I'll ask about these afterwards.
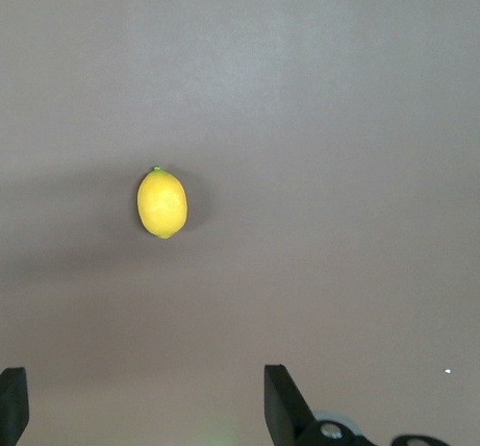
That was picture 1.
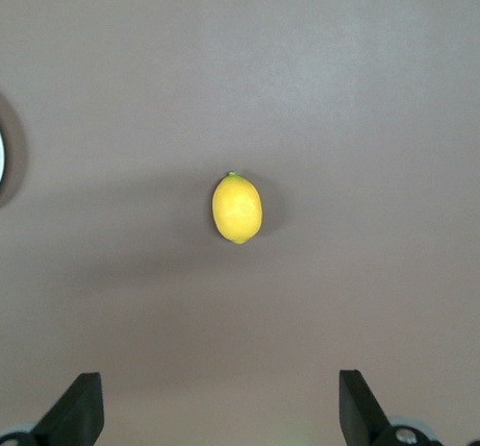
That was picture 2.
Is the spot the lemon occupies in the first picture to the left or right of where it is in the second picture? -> left
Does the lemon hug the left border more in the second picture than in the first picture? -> no
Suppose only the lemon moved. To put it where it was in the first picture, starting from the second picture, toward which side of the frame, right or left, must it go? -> left
